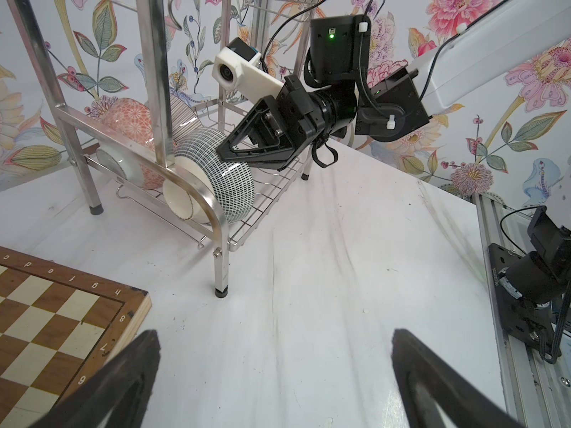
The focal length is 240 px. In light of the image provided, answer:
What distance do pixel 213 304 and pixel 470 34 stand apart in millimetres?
404

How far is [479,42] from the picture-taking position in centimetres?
25.3

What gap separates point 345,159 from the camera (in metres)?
0.64

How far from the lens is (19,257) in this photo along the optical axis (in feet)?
0.82

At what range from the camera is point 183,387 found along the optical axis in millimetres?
237

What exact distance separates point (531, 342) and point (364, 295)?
0.800 feet

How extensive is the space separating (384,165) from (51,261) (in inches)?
27.14

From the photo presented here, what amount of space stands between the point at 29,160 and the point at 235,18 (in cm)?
57.0

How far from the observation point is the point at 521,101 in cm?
54.5

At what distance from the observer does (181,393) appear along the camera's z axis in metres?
0.23

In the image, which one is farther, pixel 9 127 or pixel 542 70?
pixel 542 70

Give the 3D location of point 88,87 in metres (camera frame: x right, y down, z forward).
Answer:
(-0.368, -0.220, 0.427)

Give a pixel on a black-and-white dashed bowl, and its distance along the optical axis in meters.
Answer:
(230, 186), 0.258 meters

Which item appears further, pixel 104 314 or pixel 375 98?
pixel 375 98

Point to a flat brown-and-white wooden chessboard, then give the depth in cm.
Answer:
(11, 315), 21.6 cm

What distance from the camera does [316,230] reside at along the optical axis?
0.43 metres

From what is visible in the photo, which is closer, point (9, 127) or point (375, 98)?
point (375, 98)

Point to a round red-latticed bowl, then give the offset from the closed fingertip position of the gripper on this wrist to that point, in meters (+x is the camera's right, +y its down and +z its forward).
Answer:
(130,122), offset (-0.174, -0.147, 0.171)

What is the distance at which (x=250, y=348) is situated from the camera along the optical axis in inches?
10.83

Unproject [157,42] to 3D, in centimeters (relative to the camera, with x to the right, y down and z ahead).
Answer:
(-8.8, -11.1, 16.0)
